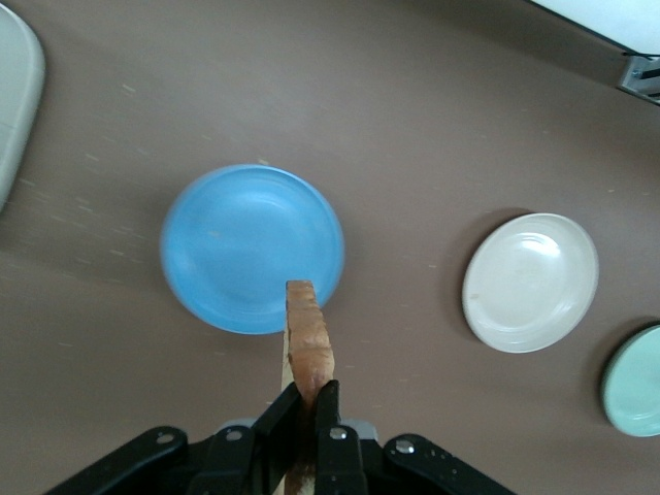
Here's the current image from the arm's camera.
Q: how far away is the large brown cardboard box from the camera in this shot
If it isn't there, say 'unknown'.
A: unknown
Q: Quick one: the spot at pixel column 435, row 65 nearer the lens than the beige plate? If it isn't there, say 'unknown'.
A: Yes
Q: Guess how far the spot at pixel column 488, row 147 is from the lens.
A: Around 50.4 centimeters
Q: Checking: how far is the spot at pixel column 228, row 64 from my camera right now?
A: Around 42.6 centimeters
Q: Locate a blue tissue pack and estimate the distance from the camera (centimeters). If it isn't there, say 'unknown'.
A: unknown
